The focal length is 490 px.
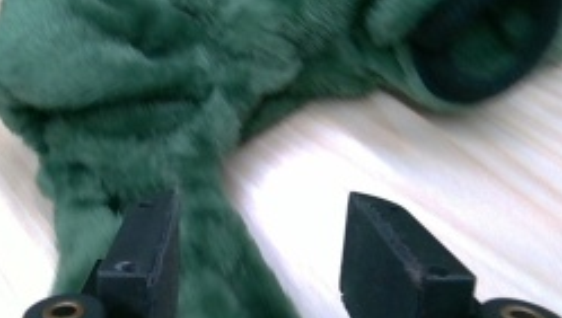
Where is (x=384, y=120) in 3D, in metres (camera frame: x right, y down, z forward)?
(0.038, -0.014, 0.190)

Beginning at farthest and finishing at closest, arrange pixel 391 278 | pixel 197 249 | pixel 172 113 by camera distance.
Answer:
pixel 172 113 → pixel 197 249 → pixel 391 278

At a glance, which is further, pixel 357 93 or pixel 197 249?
pixel 357 93

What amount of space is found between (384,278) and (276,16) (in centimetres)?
11.6

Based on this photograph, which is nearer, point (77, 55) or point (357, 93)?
point (77, 55)

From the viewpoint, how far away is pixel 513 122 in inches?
7.44

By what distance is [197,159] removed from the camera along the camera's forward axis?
161 millimetres

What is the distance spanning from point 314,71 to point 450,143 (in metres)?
0.054

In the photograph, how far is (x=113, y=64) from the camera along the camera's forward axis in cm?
15.2

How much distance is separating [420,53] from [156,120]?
90mm

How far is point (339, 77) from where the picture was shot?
7.43 inches

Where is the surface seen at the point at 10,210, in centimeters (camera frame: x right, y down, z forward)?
(-10.0, 1.9, 16.9)

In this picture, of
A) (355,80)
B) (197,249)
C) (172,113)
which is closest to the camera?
(197,249)

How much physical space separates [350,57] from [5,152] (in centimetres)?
13.9

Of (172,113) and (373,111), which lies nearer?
(172,113)

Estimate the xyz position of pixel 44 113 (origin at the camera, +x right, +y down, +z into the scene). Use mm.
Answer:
(-80, -16, 158)

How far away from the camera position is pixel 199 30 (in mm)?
173

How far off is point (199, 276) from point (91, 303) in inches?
2.61

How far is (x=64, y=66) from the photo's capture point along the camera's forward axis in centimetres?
14.7

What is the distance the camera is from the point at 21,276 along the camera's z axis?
154mm

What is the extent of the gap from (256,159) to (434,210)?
6.3 centimetres

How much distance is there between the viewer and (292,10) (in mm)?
175

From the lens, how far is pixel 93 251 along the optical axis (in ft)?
0.436
